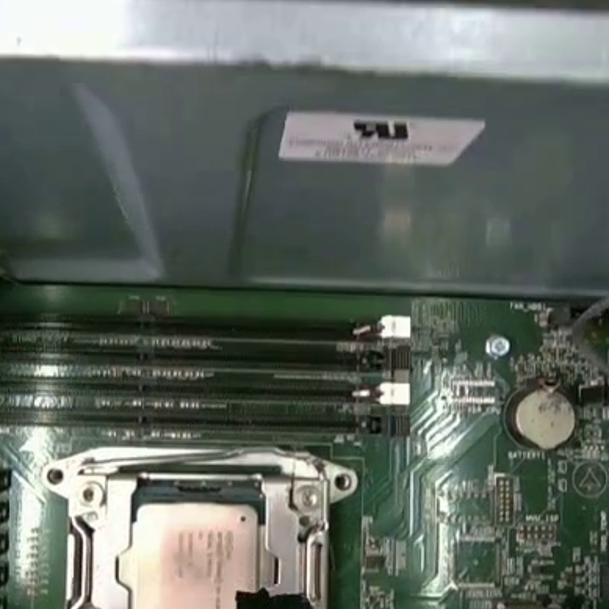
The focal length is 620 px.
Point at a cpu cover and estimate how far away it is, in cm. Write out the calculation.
Location: (198, 467)
Opposite edges: (66, 561), (327, 561)
Apparent size = 327 - 66 = 261 px
True size ≈ 8.3 cm
Depth = focal length * true size / apparent size = 620 * 8.3 / 261 = 19.7 cm
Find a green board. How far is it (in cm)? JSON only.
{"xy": [470, 511], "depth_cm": 20.6}
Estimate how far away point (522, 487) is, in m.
0.207
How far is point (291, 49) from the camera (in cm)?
5.8
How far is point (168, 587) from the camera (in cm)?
19.4
